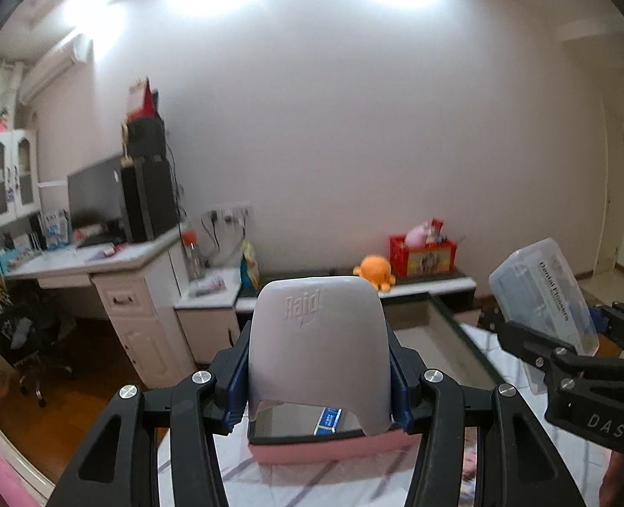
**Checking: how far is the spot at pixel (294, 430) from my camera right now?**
23.5 centimetres.

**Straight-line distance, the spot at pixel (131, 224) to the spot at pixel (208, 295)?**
48.8 centimetres.

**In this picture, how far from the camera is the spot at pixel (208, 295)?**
111.8 centimetres.

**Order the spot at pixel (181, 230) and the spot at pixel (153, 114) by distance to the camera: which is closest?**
The spot at pixel (153, 114).

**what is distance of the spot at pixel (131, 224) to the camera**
94.8 centimetres.

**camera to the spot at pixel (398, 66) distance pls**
108.9 centimetres.

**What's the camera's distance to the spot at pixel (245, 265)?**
120.2 centimetres.

